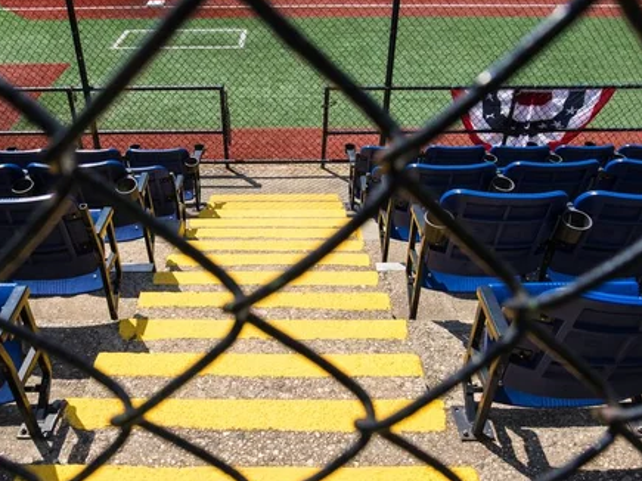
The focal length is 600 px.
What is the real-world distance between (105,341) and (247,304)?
3.47m

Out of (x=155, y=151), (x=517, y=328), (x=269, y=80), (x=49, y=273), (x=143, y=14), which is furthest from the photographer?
(x=143, y=14)

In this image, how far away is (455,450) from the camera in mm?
3184

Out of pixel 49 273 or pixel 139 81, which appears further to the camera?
pixel 139 81

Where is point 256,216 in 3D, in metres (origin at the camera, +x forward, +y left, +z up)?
(7.50, 0.82, 0.31)

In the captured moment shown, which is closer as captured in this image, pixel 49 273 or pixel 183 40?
pixel 49 273

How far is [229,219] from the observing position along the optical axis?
7.40 metres

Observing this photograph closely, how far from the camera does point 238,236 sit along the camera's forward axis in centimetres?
647

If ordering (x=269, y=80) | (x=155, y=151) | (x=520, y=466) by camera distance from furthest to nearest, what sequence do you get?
(x=269, y=80) → (x=155, y=151) → (x=520, y=466)

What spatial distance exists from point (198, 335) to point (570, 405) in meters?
2.37

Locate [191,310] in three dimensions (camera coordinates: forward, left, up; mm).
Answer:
(4579, 1009, -544)

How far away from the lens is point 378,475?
9.46 feet

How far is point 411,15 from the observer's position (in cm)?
1706

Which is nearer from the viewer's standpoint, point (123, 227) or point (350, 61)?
point (123, 227)

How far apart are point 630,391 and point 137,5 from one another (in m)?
17.7

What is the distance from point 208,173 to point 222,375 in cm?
600

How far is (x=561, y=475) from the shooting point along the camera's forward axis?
1182mm

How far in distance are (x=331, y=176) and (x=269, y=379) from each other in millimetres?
5904

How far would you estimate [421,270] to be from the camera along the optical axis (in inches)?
168

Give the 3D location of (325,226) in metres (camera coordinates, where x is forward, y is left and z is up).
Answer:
(6.87, -0.05, 0.16)

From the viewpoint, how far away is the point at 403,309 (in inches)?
190

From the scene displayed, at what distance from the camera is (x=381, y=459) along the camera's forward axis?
3028 millimetres

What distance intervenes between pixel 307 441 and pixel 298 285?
2233 millimetres
